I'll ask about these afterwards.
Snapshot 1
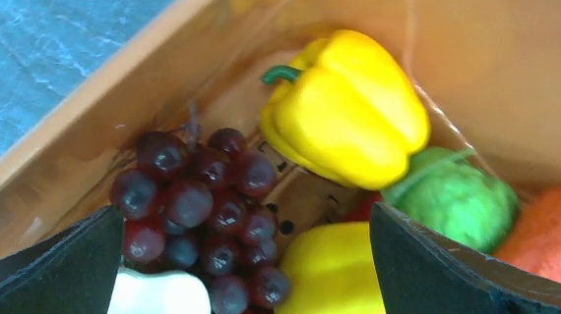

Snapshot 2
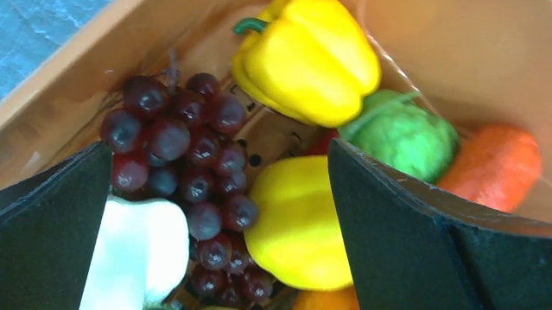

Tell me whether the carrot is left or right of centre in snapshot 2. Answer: right
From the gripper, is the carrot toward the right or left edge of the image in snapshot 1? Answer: right
